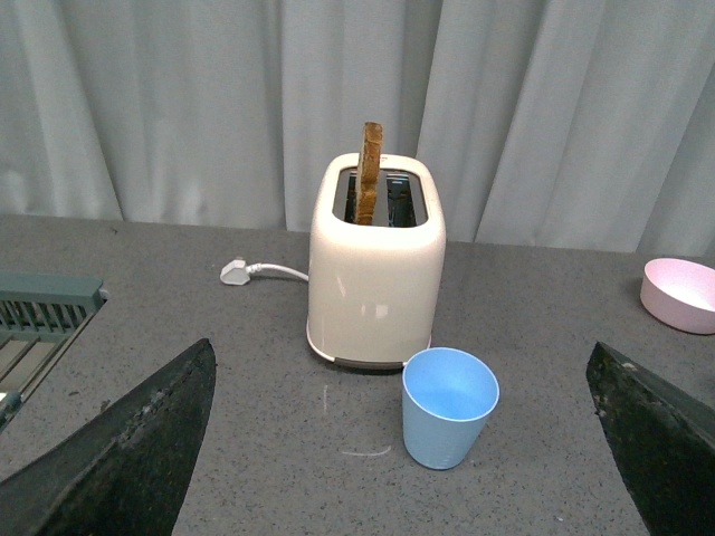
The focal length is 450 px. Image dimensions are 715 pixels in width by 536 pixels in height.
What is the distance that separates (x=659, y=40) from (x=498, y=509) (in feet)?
1.89

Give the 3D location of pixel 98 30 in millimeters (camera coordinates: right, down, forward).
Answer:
(-337, -319, 577)

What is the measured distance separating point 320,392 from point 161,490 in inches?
14.91

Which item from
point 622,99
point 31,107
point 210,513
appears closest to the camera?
point 210,513

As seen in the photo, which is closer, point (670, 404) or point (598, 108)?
point (670, 404)

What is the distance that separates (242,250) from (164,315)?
6.51 inches

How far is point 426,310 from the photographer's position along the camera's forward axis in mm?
438

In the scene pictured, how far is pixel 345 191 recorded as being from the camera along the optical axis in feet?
1.53

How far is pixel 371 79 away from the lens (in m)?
0.59

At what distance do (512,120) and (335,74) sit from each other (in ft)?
0.81

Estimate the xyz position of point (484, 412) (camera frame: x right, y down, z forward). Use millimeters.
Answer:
(104, 112, 362)

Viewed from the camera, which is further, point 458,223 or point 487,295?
point 458,223

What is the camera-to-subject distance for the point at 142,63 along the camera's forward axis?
1.960 ft

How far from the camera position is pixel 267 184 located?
0.69 metres

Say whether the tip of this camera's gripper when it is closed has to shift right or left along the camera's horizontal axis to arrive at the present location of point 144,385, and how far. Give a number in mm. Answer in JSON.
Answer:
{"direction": "left", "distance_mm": 49}

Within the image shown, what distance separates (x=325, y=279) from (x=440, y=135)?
1.038ft

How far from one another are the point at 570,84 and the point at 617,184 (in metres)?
0.18

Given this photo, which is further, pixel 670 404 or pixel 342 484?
pixel 342 484

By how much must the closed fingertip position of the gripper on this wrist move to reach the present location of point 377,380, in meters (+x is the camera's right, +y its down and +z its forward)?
(0.011, 0.092, 0.365)

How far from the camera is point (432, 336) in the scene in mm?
527

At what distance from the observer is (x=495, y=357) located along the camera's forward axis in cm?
50.4

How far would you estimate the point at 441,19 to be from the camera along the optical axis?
53.8 centimetres

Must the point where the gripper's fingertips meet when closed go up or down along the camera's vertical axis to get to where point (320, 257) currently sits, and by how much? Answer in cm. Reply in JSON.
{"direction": "up", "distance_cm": 3.4}

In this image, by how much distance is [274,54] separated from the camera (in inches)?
23.24

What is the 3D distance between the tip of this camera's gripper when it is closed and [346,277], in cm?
30.5

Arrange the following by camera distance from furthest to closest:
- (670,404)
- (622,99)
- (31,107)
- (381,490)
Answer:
(31,107) > (622,99) > (381,490) > (670,404)

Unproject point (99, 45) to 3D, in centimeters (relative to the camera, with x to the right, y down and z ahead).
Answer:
(-34.2, -30.5, 58.7)
